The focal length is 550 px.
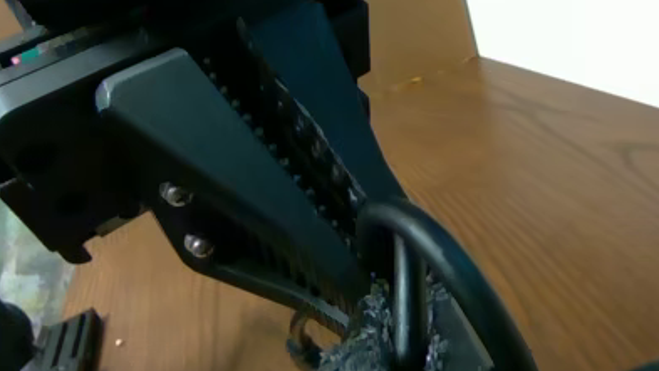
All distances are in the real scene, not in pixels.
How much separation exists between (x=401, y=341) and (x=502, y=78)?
924 mm

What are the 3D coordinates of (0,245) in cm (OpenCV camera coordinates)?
(-55.9, 10.0, 101.2)

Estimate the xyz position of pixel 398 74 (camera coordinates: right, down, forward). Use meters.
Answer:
(0.138, -0.220, 1.061)

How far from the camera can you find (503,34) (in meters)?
0.952

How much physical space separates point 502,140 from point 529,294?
311 millimetres

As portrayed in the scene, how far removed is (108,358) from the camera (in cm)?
62.5

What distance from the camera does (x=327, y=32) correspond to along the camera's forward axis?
12.1 centimetres

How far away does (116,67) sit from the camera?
115mm

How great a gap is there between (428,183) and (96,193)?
1.959 feet

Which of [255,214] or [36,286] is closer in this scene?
[255,214]

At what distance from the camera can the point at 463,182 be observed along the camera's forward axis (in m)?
0.675

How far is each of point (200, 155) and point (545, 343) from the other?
0.392m

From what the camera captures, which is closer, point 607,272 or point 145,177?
point 145,177

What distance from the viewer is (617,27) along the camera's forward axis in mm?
669

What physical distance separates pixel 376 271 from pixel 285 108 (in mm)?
40

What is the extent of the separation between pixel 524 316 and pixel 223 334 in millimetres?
304

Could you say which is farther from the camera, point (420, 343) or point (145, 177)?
point (145, 177)

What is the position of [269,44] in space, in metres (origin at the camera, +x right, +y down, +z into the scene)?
(-0.013, -0.031, 0.118)

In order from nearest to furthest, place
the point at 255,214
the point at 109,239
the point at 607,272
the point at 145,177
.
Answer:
the point at 255,214 < the point at 145,177 < the point at 607,272 < the point at 109,239

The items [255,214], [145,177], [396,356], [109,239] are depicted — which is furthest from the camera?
[109,239]

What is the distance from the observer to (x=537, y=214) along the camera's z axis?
0.562 metres

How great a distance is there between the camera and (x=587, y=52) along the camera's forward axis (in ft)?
2.462

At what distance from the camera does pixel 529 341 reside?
0.429 m
